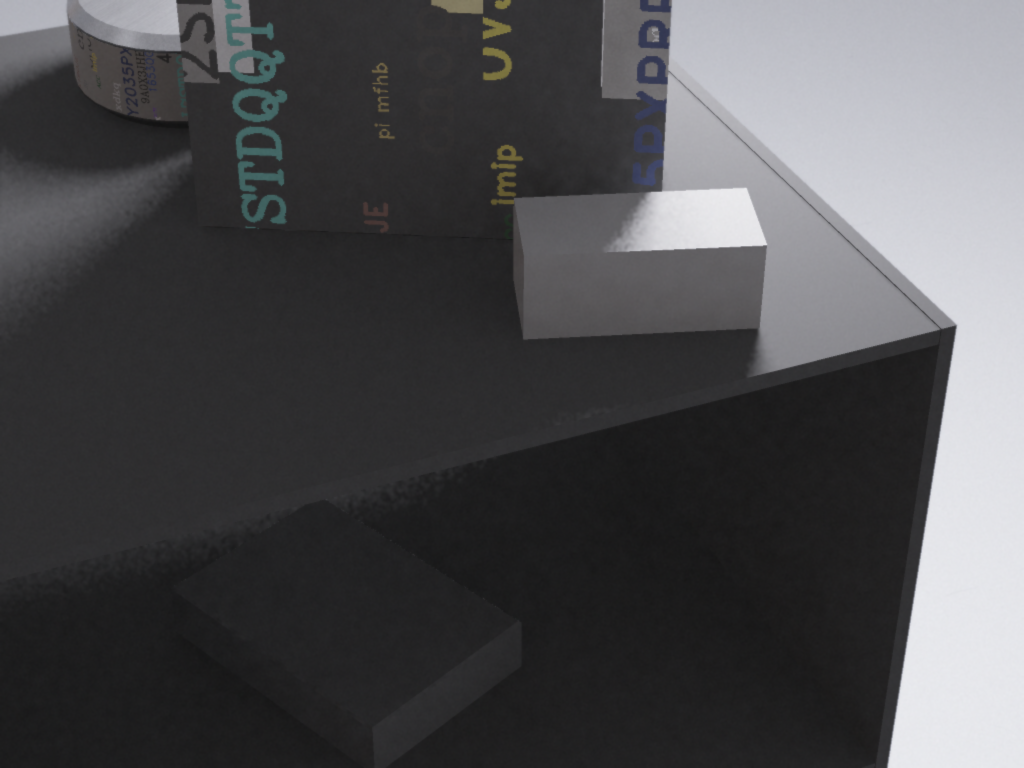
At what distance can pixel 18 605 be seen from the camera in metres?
0.762

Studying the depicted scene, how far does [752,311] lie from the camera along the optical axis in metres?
0.589

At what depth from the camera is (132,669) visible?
734mm

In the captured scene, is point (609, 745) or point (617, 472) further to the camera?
point (617, 472)

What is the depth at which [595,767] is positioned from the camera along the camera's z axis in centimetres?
69.5

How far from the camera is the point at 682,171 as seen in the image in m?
0.668

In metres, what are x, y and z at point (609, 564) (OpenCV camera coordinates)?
(0.038, 0.070, 0.782)

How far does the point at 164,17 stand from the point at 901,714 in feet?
2.382

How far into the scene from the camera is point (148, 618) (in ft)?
2.480

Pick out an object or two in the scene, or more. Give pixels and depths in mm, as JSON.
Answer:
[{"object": "block", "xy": [638, 263], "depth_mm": 576}]

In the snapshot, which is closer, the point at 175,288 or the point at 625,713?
the point at 175,288

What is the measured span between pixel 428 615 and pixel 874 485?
0.170 meters

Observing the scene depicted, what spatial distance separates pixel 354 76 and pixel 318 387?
0.099 metres

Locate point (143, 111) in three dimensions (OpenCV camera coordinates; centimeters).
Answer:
(-12.4, -9.2, 68.5)

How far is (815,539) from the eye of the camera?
0.701m

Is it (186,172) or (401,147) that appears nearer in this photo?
(401,147)

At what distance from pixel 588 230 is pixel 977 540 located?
0.844m

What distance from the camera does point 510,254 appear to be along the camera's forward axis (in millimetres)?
626
